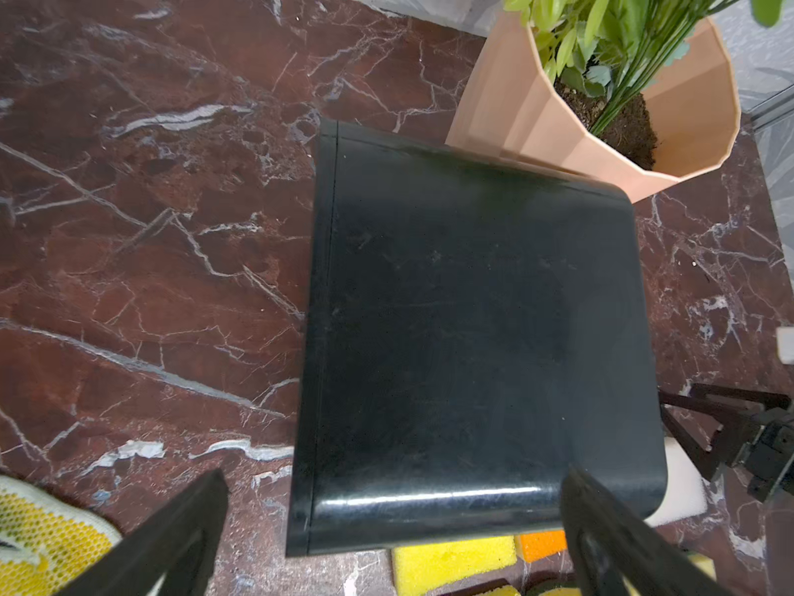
Relative to the TCP, is the pale yellow sponge at pixel <428, 565> off to the right? Answer yes or no.
yes

Relative to the TCP, is the orange sponge at pixel <540, 545> off to the right? Answer yes or no.
yes

Relative to the TCP, is the white foam block at pixel <683, 503> off to the right? Answer yes or no.
yes

What depth would a depth sensor at the camera report for the white foam block at pixel <683, 503>?
It's 36.3 cm away.

By how much should the gripper move forward to bring its tips level with the orange sponge at pixel <540, 545>?
It's 12.3 cm.

What is the projected distance from the fingertips to the pale yellow sponge at pixel <428, 565> along the approach direction?
Around 9.7 cm to go.

how far is the pale yellow sponge at pixel <428, 565> off the gripper line vertically in the hand cam
I'd say 23.8 cm down.

